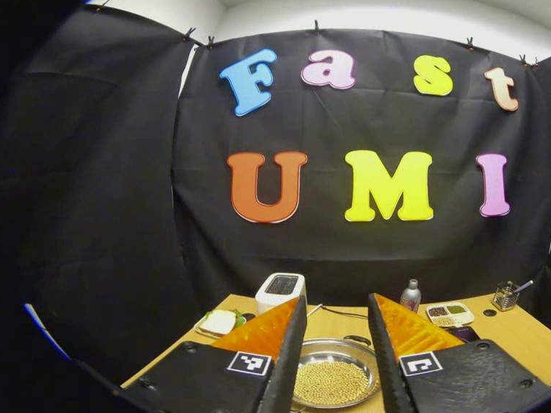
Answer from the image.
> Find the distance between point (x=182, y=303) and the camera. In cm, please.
The distance from the camera to point (x=182, y=303) is 90.0 centimetres.
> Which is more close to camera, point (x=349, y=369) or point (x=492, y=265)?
Measured from the camera, the closer of point (x=349, y=369) and point (x=492, y=265) is point (x=349, y=369).
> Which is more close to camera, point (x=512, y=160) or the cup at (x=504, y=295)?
Between point (x=512, y=160) and the cup at (x=504, y=295), the lens is nearest to the cup at (x=504, y=295).
